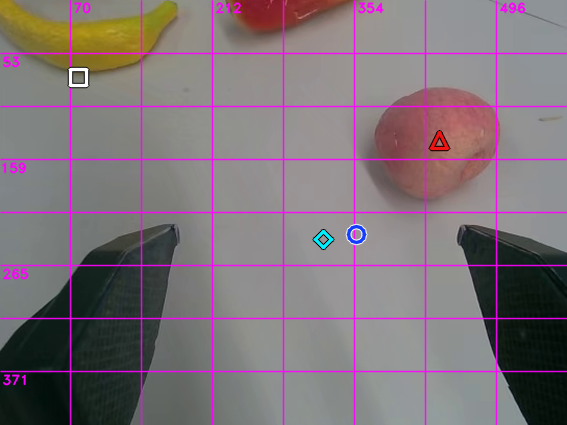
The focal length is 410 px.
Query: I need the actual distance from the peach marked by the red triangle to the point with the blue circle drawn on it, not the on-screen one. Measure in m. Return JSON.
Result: {"answer_m": 0.066}
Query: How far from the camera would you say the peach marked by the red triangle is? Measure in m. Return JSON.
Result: {"answer_m": 0.196}
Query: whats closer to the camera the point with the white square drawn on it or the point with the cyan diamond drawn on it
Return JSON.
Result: {"answer": "point with the cyan diamond drawn on it"}
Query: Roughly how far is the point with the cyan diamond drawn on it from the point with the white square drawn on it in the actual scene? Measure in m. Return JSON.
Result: {"answer_m": 0.222}
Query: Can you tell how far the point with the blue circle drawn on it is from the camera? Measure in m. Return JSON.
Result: {"answer_m": 0.227}
